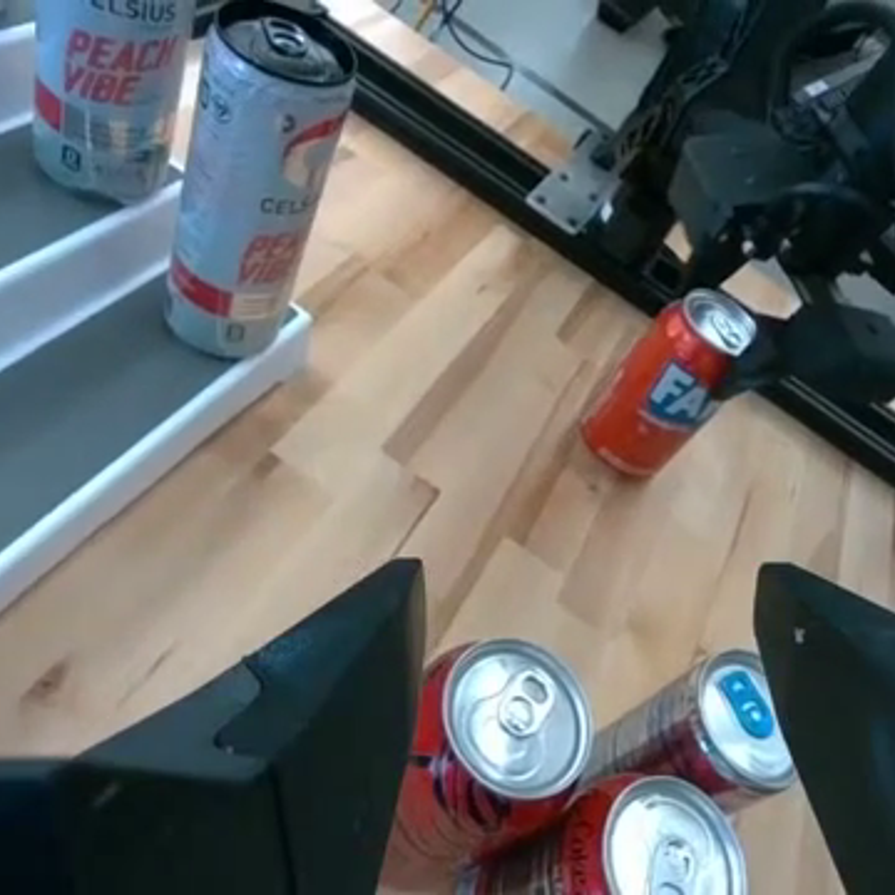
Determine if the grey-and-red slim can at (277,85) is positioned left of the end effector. Yep.
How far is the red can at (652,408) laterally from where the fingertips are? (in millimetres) Estimate: 67mm right.
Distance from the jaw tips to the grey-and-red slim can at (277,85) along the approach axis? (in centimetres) Estimated 22.6cm.
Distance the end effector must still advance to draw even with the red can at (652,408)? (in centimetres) 36.2cm from the fingertips.
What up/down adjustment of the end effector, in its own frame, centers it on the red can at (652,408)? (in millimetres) Move 82mm down.
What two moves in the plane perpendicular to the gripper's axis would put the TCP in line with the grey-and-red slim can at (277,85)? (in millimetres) Move the gripper 100mm left and 83mm up.
